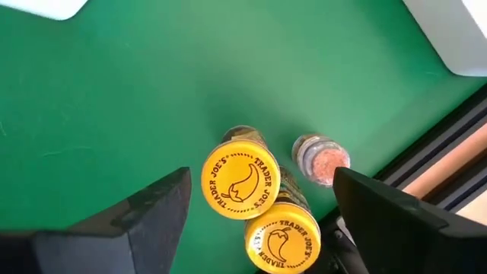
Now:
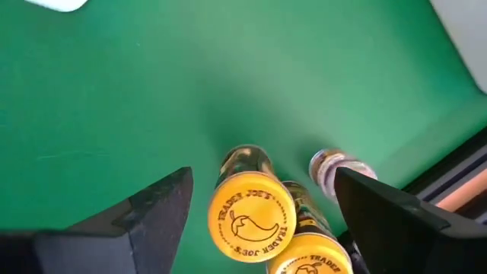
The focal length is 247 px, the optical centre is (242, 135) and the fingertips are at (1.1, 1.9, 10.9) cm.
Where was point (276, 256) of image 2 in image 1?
[256, 217]
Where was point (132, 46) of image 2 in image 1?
[125, 47]
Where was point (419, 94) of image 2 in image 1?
[393, 81]
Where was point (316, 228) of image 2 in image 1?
[291, 200]
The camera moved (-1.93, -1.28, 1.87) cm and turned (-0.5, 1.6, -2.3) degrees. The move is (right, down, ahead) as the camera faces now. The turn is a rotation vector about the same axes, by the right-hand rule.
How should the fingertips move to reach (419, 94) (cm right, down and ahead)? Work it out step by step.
Same point in image 1: (393, 81)
Lens distortion: small
Corrected for the turn = (393, 81) rotated by (0.5, -1.6, 2.3) degrees = (386, 86)
Parallax in x = 386 - 419 = -33 px
Pixels from centre = 386 - 242 = 144 px
Depth = (focal length * move right - pixels from centre * move ahead) / parallax = (247 * (-1.93) - 144 * 1.87) / (-33) = (-476.71 - 269.28) / (-33) = -745.99 / (-33) = 22.6 cm
Right of the camera ≈ 16.4 cm
Down from the camera ≈ -3.7 cm
Offset = (right, down, depth) - fingertips = (16.4, -3.7, 22.6) - (1.1, 1.9, 10.9) = (15.3, -5.6, 11.7) cm
Between the fingers? no
